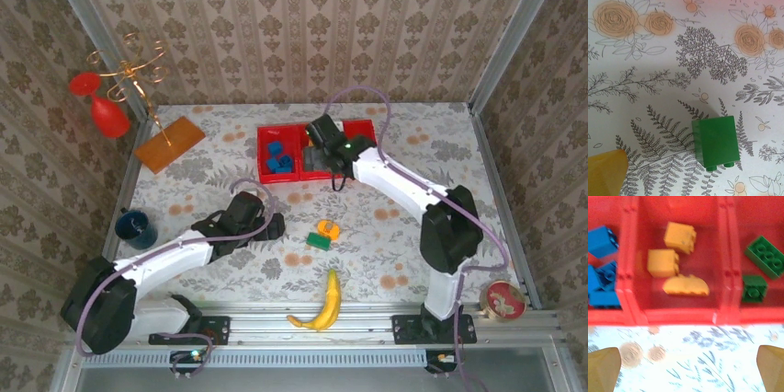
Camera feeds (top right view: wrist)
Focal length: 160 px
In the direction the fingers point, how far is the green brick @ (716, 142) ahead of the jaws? Something like 32 mm.
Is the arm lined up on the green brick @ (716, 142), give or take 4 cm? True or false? True
